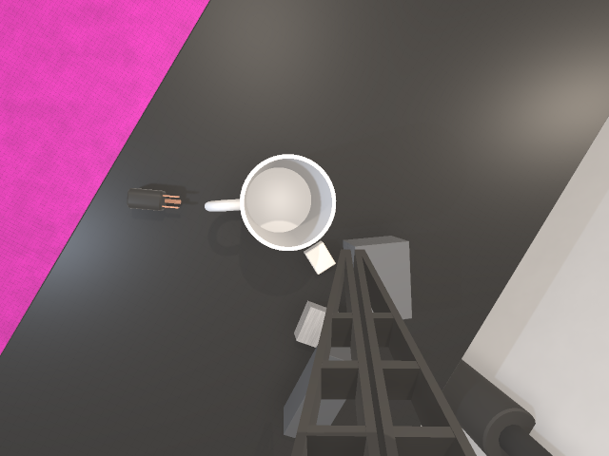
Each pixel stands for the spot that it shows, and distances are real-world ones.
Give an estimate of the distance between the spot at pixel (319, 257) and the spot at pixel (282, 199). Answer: about 3.5 inches
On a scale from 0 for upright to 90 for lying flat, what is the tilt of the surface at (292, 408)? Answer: about 1°
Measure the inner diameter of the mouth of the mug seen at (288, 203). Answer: about 3.3 inches
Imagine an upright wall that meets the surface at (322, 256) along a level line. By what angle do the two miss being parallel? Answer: about 90°
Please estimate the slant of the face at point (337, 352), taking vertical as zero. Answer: about 15°
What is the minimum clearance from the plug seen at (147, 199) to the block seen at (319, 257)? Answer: about 6.4 inches
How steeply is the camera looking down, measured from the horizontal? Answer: about 80°
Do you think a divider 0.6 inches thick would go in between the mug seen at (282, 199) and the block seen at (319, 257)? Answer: yes
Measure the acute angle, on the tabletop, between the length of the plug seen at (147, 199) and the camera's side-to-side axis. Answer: about 6°
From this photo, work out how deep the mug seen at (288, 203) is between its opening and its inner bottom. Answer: about 4.5 inches
